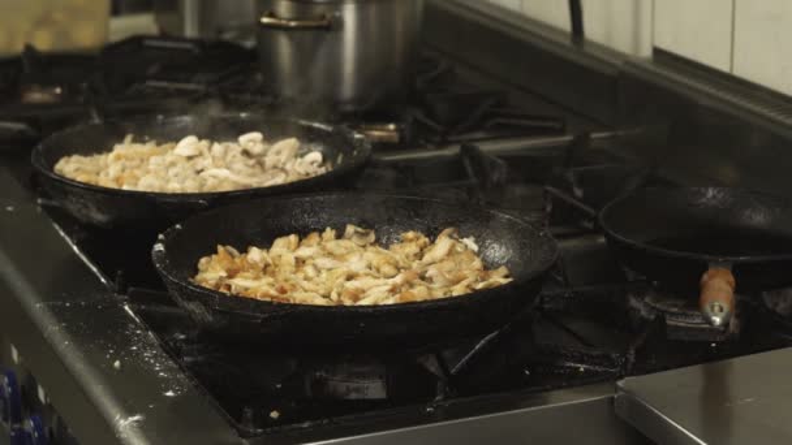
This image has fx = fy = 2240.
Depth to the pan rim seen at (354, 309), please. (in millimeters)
1772
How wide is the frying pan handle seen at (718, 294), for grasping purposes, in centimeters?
2.7
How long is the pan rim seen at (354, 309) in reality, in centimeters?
34.3
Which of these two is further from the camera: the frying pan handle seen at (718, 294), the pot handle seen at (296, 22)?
pot handle
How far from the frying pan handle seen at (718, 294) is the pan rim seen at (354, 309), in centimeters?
29.6
